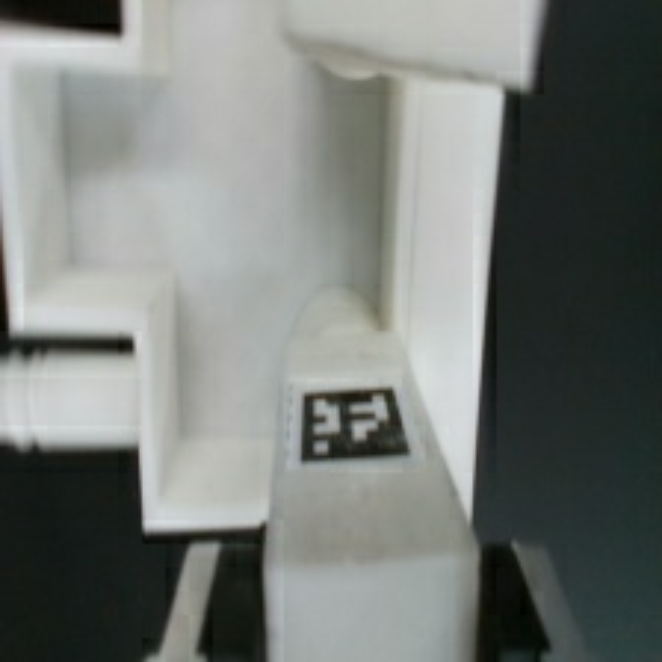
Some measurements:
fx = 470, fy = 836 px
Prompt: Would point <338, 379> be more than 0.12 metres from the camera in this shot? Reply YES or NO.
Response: NO

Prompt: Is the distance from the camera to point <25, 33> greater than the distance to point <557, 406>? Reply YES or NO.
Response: NO

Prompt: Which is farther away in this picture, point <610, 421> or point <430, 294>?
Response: point <610, 421>

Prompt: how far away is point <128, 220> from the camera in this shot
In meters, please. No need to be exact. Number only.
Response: 0.14

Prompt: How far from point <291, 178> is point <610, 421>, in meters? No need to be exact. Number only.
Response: 0.12

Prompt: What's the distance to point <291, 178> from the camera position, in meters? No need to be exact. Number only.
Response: 0.14

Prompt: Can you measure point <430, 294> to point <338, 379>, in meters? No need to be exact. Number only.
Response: 0.04

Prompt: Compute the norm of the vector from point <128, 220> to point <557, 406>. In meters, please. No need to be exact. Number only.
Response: 0.14

